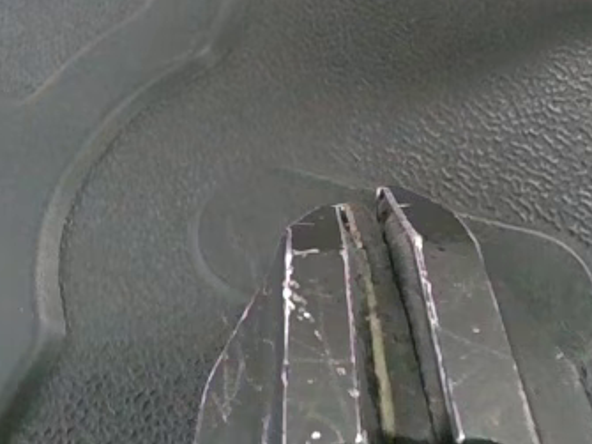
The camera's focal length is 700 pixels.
depth from camera for the spot at pixel x=278, y=144 123 millimeters
From the spot at pixel x=515, y=186, how far is the spot at pixel x=402, y=294? 44 millimeters
Tell me the distance from the viewpoint to the spot at pixel x=0, y=110. 137 millimeters
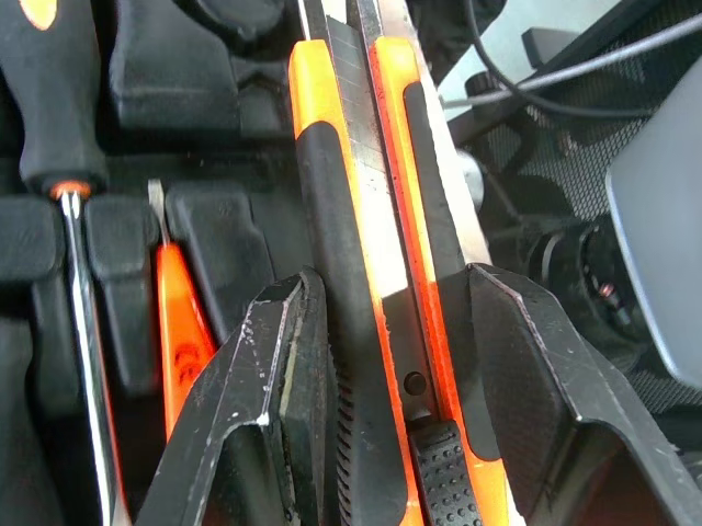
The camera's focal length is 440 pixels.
depth from camera for the spot at pixel x=272, y=368 65 millimeters
From the spot at pixel x=161, y=149, how far is the spot at pixel x=272, y=368? 91 millimeters
Tell me the distance from the viewpoint to the spot at pixel x=480, y=328. 97 millimeters
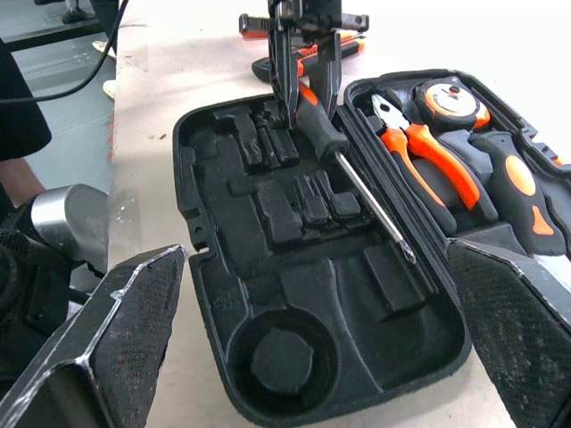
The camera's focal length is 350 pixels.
depth from camera for the spot at pixel x=171, y=14 446 millimeters
From the spot at pixel x=339, y=356, how far is the spot at pixel x=509, y=17? 450 millimeters
Tell me the distance from the viewpoint to the spot at pixel x=415, y=368. 188 millimeters
